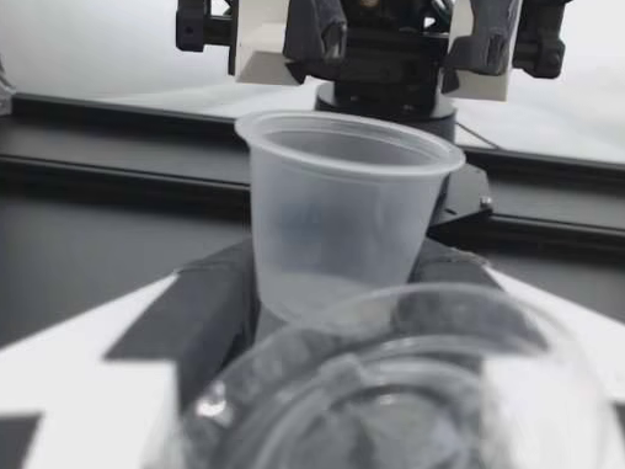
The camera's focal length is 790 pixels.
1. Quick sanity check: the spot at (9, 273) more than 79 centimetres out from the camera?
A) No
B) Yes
A
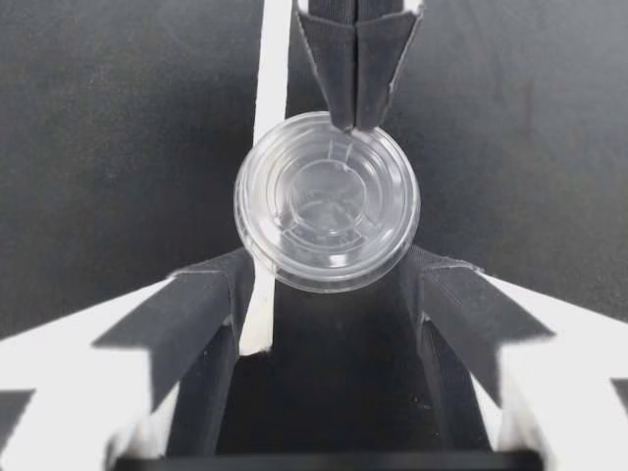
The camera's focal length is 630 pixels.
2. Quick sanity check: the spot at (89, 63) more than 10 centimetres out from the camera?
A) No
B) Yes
B
